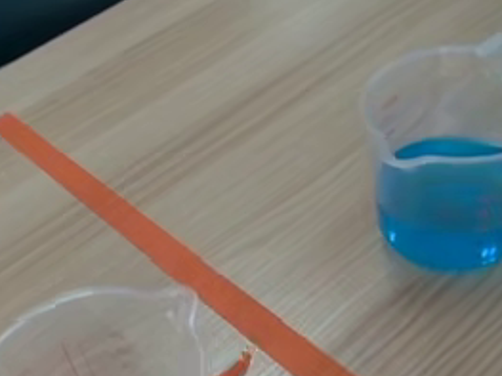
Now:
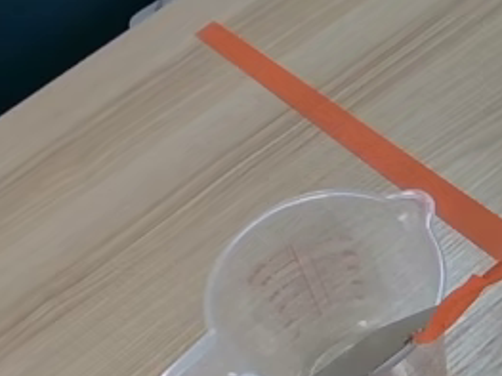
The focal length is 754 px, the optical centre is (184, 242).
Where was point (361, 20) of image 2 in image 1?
[150, 118]
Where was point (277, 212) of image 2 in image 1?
[47, 310]
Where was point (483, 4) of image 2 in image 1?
[261, 111]
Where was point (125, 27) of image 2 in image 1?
out of view
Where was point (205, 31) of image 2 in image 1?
out of view
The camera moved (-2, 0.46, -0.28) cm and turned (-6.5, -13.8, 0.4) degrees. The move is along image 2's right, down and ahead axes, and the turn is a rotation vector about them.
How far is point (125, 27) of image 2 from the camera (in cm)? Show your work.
Same point in image 1: out of view, so can't triangulate
Estimated depth ≈ 71.6 cm
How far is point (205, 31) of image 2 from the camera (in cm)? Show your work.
Same point in image 1: out of view, so can't triangulate
Estimated depth ≈ 57.8 cm
